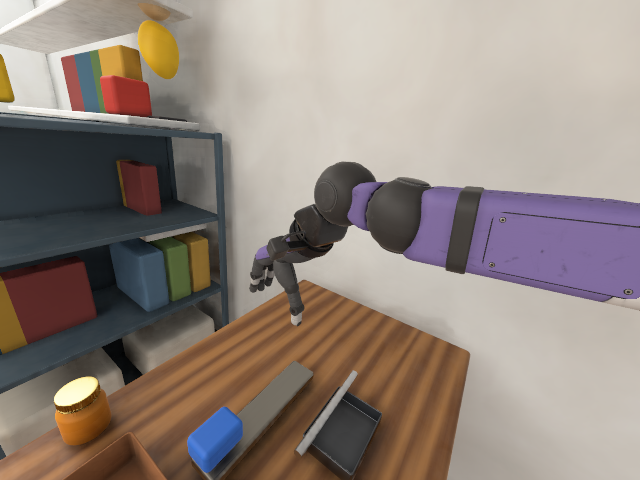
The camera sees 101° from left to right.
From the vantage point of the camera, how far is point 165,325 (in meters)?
1.417

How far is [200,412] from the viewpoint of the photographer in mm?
515

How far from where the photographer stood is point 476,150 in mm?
696

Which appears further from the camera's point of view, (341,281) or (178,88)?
(178,88)

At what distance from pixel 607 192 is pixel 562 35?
0.350 metres

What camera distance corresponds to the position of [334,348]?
706 mm

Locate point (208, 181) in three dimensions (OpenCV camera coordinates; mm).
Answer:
(-582, -305, 1381)

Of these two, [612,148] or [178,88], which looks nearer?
[612,148]

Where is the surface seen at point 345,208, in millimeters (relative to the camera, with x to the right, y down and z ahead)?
(27, -34, 285)

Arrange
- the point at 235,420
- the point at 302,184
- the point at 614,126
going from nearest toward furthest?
1. the point at 235,420
2. the point at 614,126
3. the point at 302,184

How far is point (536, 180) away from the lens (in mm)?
643

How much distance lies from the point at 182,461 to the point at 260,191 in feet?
3.111

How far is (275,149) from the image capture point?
3.531ft

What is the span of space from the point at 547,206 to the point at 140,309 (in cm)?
143.9

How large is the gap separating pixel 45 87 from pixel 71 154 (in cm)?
197.1

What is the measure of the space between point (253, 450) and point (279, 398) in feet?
0.295

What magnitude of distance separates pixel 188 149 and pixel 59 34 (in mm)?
902

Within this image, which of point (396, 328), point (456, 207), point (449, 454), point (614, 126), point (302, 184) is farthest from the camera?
point (302, 184)

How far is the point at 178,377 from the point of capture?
58.2cm

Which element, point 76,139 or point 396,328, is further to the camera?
point 76,139

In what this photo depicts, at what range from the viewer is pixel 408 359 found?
694 mm

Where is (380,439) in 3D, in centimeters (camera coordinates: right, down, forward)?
(11.4, 37.6, 49.9)

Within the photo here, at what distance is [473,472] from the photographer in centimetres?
93.3
